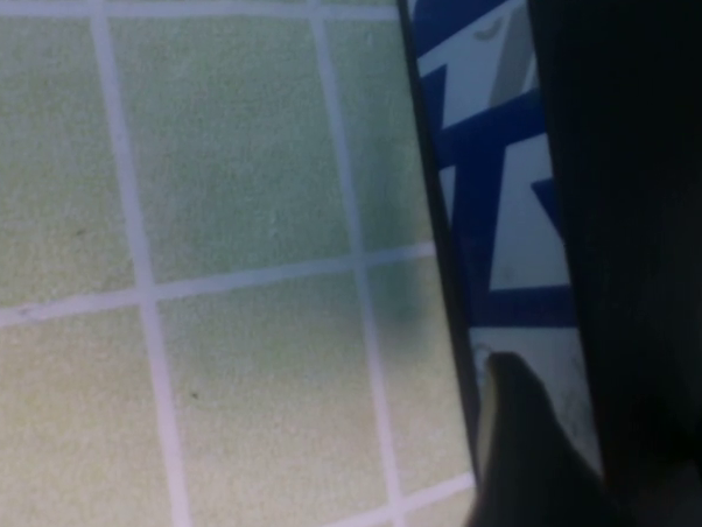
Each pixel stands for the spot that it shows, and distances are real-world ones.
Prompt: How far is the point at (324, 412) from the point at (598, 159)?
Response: about 2.7 in

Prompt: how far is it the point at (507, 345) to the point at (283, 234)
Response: about 1.8 in

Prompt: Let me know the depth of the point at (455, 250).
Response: about 5.6 in

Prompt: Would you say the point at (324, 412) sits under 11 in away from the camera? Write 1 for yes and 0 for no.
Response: 1

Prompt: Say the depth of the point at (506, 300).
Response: about 5.0 in

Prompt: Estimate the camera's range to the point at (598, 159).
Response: about 5.0 in

